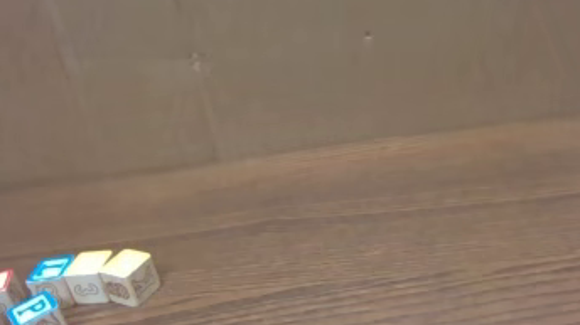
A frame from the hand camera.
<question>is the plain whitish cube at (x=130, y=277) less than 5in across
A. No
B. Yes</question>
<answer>B.</answer>
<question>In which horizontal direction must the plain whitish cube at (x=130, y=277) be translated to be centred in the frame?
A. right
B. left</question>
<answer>A.</answer>
